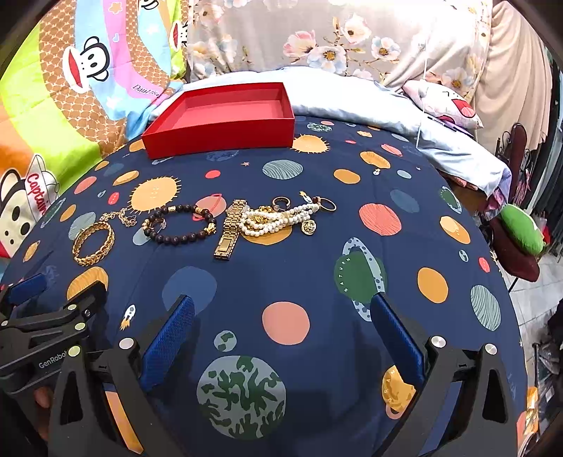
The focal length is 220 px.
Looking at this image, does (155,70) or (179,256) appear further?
(155,70)

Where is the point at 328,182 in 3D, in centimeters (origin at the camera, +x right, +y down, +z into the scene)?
(5.3, -6.3, 24.7)

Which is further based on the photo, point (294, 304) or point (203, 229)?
point (203, 229)

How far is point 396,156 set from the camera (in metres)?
0.334

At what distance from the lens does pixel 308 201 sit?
21.9 cm

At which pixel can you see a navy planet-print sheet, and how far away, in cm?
[317,281], 15.3 cm

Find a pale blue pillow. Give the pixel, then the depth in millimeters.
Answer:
[440,141], 440 millimeters

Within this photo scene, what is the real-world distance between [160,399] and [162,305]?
67mm

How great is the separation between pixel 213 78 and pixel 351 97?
730 mm

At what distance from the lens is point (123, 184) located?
0.245 metres

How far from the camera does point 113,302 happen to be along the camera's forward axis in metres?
0.126

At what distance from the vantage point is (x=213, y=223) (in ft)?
0.615

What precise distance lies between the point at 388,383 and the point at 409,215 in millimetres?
177

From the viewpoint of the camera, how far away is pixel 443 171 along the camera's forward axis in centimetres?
45.9

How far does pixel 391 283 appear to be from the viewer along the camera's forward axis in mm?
151

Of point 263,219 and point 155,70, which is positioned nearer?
point 263,219

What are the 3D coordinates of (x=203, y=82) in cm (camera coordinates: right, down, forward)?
(-38.0, -73.6, 79.8)

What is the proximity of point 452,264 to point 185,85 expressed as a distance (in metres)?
1.129

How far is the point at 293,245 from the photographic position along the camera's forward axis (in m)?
0.176
